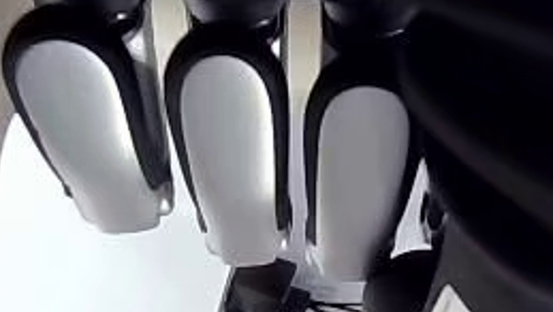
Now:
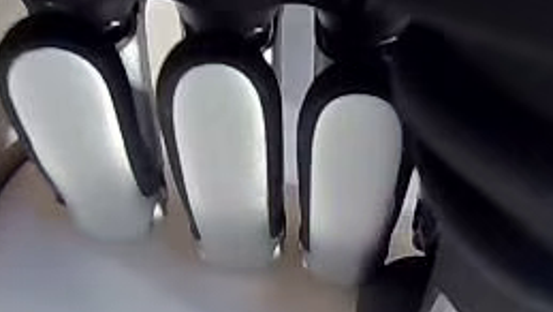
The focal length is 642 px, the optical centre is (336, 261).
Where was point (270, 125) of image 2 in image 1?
on the gripper
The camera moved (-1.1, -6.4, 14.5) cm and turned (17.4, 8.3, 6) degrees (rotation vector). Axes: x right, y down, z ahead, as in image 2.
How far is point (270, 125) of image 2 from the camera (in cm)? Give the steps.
In image 1: it moves with the camera, so can't triangulate
Estimated depth ≈ 9.5 cm
